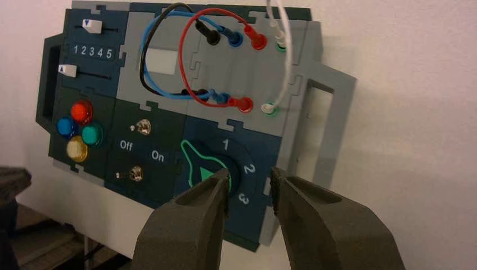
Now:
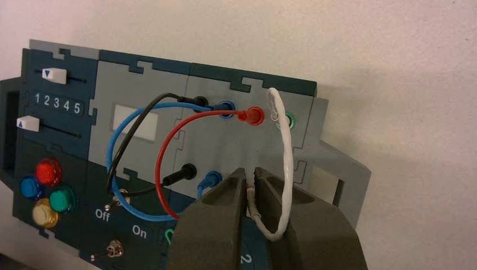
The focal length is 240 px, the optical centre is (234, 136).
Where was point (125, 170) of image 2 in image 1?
[148, 102]
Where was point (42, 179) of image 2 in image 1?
[76, 116]
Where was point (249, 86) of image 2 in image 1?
[254, 18]
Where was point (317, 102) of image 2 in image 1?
[311, 25]
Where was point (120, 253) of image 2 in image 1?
[140, 178]
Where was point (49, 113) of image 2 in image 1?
[85, 61]
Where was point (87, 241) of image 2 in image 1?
[112, 170]
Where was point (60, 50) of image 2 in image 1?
[97, 6]
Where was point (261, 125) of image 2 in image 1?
[265, 49]
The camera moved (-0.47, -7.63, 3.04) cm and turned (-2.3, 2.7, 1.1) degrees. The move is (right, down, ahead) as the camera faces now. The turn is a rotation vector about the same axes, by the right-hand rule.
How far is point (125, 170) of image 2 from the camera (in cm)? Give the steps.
In image 1: (148, 102)
Lens distortion: small
Without the rotation = (148, 102) rotated by (2.3, -2.7, -1.1) degrees = (134, 93)
Shift in y = 93 − 170 = -77 px
Pixels from centre = 93 − 136 = -43 px
Depth = (focal length × move down − pixels from centre × move ahead) / shift = (240 × (-7.63) − (-43) × 3.04) / (-77) = (-1831.2 − (-130.72)) / (-77) = -1700.48 / (-77) = 22.1 cm
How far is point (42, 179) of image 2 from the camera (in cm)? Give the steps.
In image 1: (76, 116)
Lens distortion: small
Without the rotation = (76, 116) rotated by (2.3, -2.7, -1.1) degrees = (58, 109)
Shift in y = 109 − 179 = -70 px
Pixels from centre = 109 − 136 = -27 px
Depth = (focal length × move down − pixels from centre × move ahead) / shift = (240 × (-7.63) − (-27) × 3.04) / (-70) = (-1831.2 − (-82.08)) / (-70) = -1749.12 / (-70) = 25.0 cm
